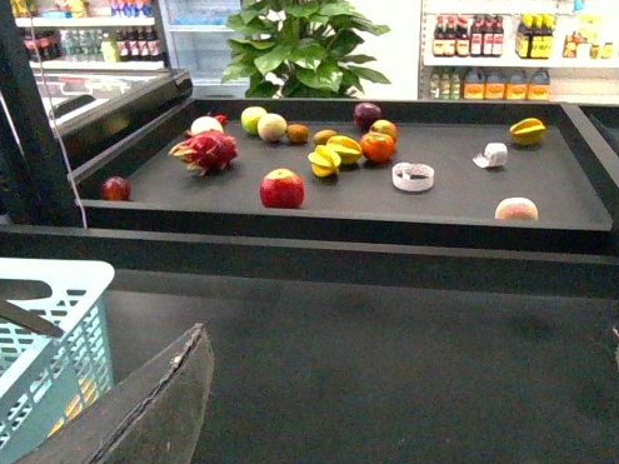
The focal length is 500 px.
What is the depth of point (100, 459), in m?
0.07
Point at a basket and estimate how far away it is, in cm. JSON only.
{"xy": [28, 382], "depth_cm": 44.6}
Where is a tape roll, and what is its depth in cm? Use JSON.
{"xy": [410, 178], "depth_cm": 116.4}
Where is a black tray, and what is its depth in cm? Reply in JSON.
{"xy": [564, 174], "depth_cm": 119.2}
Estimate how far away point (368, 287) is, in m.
0.83
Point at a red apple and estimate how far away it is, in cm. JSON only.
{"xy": [280, 186], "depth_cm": 103.5}
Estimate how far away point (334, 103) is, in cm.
155.3
